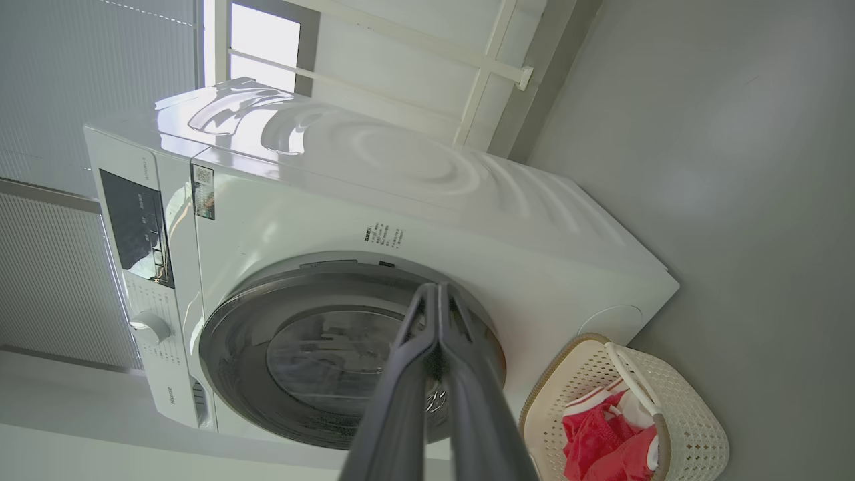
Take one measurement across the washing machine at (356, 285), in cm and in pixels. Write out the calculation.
True size: about 64.7 cm
Edges: (307, 445), (405, 129)
Size in the image = sqrt((405 - 307)^2 + (445 - 129)^2) = 331 px
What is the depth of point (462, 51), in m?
1.030
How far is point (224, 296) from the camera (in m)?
0.457
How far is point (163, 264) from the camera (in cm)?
43.8
